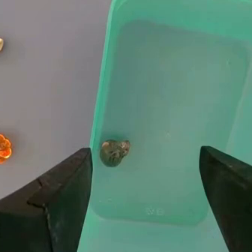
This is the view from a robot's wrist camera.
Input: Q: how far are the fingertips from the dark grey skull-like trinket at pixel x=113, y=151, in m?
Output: roughly 0.087m
